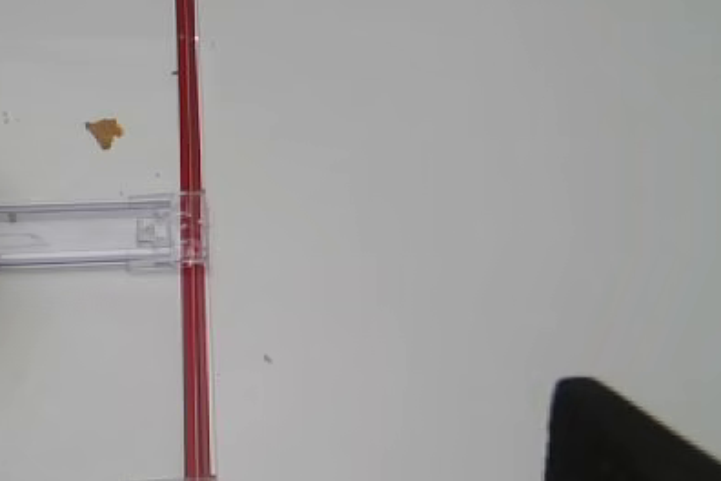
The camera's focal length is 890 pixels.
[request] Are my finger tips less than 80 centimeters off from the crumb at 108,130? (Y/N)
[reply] Y
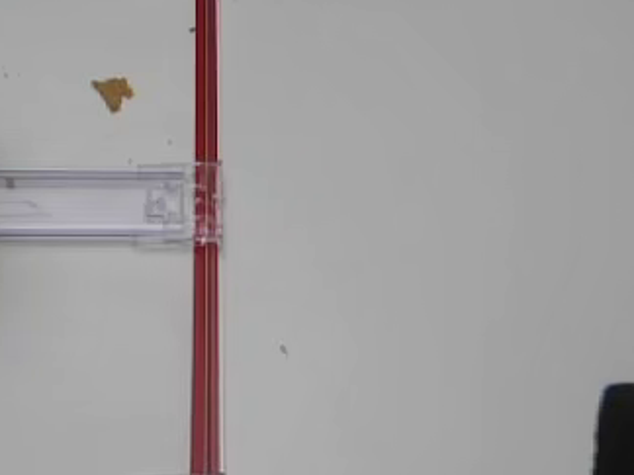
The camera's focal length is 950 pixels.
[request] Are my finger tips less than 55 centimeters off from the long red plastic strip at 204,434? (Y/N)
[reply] Y
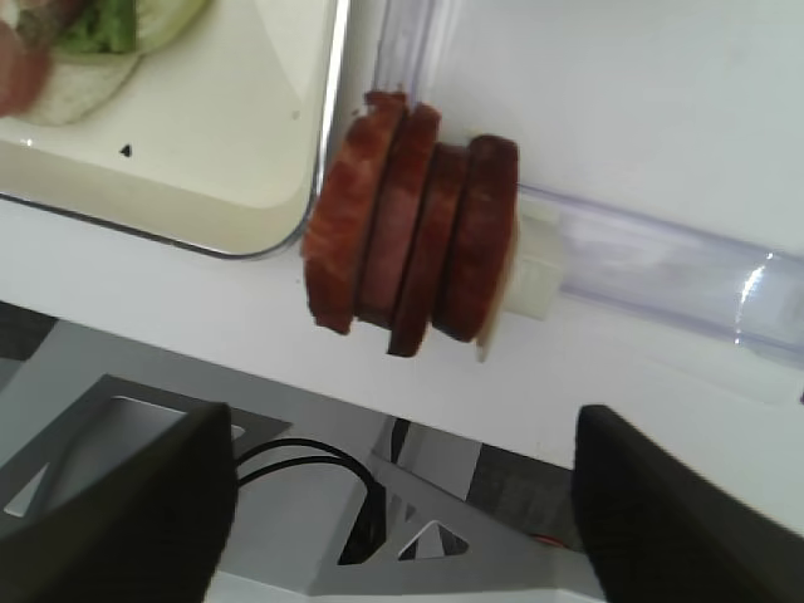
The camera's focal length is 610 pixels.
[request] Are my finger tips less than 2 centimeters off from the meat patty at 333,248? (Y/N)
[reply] N
